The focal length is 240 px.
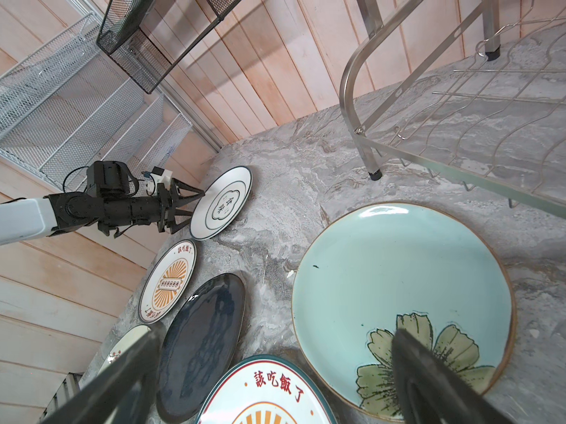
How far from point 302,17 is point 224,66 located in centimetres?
25.1

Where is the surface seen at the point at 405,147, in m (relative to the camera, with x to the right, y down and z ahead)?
(0.181, -0.089, 0.354)

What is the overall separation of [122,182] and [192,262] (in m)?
0.205

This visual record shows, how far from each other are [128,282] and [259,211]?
494 mm

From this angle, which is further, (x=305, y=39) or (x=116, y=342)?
(x=116, y=342)

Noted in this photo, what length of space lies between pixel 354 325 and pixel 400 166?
21.4 cm

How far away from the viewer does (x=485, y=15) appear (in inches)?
12.52

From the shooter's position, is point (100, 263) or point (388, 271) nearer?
point (388, 271)

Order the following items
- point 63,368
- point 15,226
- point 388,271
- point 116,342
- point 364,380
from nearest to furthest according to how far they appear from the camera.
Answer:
point 364,380
point 388,271
point 15,226
point 116,342
point 63,368

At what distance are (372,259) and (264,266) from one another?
18.0 cm

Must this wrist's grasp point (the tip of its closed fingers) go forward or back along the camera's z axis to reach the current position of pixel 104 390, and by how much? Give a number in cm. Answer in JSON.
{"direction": "back", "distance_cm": 3.6}

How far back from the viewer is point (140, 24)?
544 mm

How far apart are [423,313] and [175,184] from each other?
48.5 cm

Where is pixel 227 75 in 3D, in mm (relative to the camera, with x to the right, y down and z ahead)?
(-153, -350, 641)

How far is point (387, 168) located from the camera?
354 millimetres

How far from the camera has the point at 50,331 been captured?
571 mm

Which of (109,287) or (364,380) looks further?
(109,287)

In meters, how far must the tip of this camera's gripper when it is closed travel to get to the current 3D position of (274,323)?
0.244

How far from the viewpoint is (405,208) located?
277 millimetres

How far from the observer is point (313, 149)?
0.498 m

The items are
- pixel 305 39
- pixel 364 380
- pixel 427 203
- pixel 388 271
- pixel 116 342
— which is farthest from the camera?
pixel 116 342

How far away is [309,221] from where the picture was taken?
1.280ft

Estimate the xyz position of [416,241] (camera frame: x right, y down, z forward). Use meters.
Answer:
(0.144, 0.030, 0.258)

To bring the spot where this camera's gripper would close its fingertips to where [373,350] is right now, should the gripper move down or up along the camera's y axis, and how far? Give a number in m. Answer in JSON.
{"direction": "down", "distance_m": 0.074}

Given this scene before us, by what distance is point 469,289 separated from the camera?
20.9cm

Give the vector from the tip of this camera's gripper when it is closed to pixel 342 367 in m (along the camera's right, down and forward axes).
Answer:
(0.060, 0.092, 0.139)

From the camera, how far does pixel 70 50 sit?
52.7 cm
